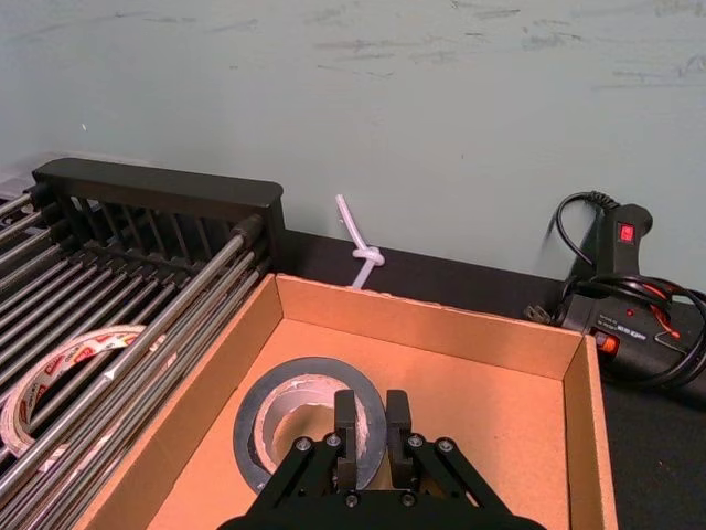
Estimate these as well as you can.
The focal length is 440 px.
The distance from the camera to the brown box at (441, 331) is 26.8 centimeters.
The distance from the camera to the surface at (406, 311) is 26.9 centimeters.
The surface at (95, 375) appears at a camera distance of 27.5 centimeters.
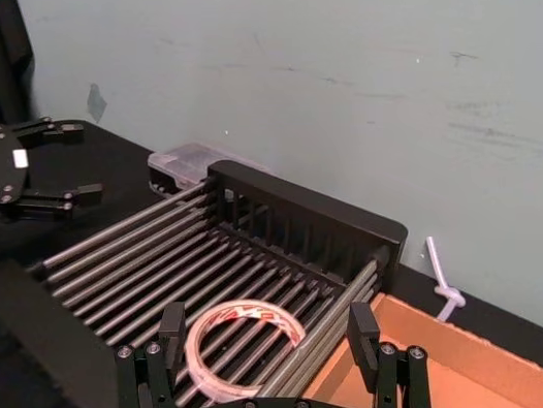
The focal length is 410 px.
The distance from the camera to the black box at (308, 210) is 37.2 centimeters.
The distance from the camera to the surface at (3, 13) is 79.8 centimeters.
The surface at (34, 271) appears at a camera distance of 29.1 centimeters.
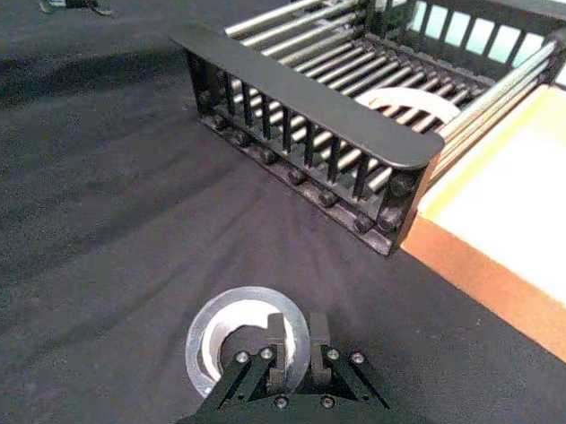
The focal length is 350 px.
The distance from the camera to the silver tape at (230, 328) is 19.1 centimeters.
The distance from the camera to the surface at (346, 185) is 25.2 centimeters.
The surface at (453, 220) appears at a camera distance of 24.9 centimeters.
